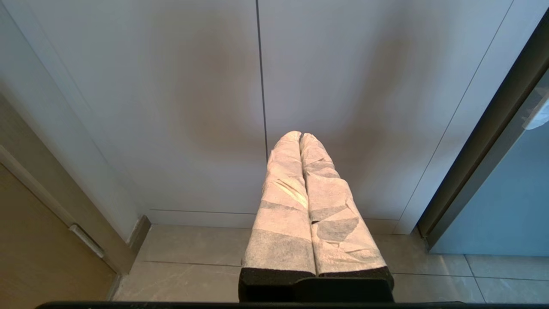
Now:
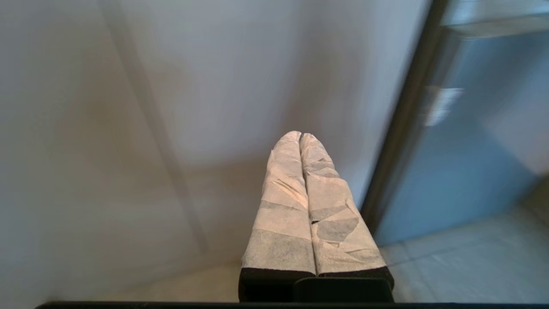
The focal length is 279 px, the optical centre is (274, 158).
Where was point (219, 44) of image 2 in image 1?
[265, 29]
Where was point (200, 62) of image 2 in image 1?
[246, 46]
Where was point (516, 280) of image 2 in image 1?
out of view
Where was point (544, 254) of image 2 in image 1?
out of view
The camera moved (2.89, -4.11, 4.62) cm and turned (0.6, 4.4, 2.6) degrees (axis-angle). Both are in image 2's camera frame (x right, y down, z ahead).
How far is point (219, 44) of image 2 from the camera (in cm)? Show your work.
Match in image 1: (265, 29)
Lens distortion: small
Corrected for the turn = (265, 29) rotated by (-0.6, -4.4, -2.6) degrees = (238, 33)
Shift in x = 238 - 219 = 19 px
Pixels from centre = 238 - 274 = -36 px
Depth = (focal length * move right - pixels from centre * move ahead) / shift = (279 * 2.89 - (-36) * 4.62) / 19 = (806.31 - (-166.32)) / 19 = 972.63 / 19 = 51.2 cm
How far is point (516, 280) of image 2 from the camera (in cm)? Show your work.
Match in image 1: out of view, so can't triangulate
Depth ~ 94.1 cm
